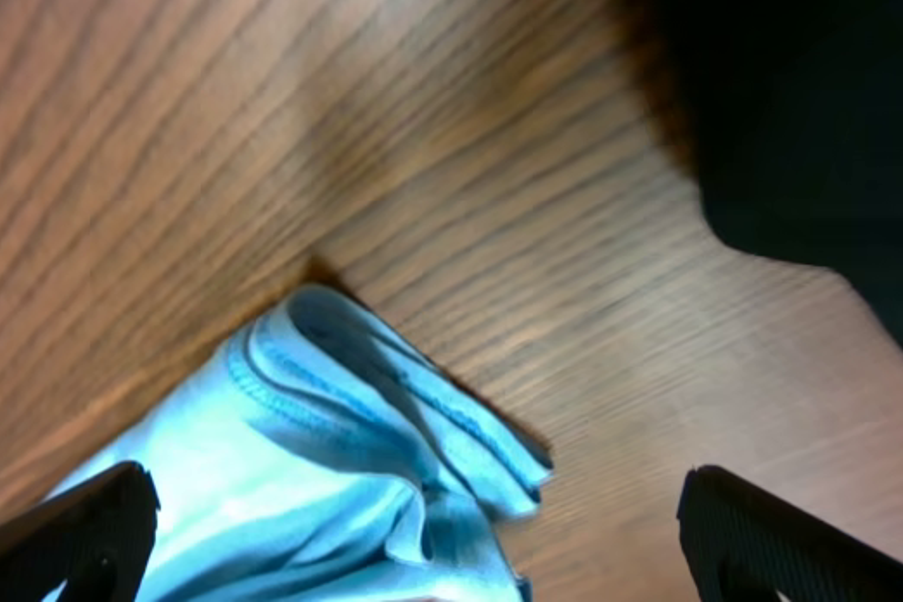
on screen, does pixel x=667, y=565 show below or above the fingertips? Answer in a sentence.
Pixel x=667, y=565 appears below the fingertips in the image.
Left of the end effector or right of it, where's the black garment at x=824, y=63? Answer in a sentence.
To line up with the black garment at x=824, y=63, the gripper must shift right.
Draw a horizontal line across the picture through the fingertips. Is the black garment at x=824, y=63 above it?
Yes.
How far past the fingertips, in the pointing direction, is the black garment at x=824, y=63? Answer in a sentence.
Only counting the approach direction, the black garment at x=824, y=63 is forward of the fingertip plane by 1.5 inches.
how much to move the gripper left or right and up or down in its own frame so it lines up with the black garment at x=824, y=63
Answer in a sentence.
Aligning the claw with the black garment at x=824, y=63 in the tool frame takes 2.9 inches right and 2.6 inches up.
